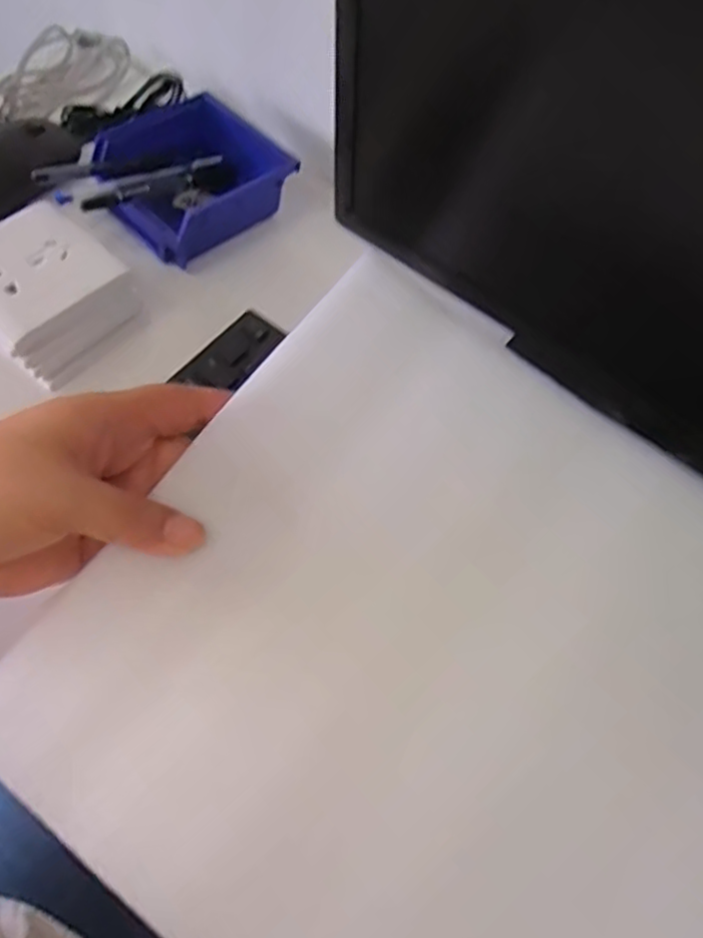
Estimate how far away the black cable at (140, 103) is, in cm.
57.1
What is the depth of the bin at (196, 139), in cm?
52.1
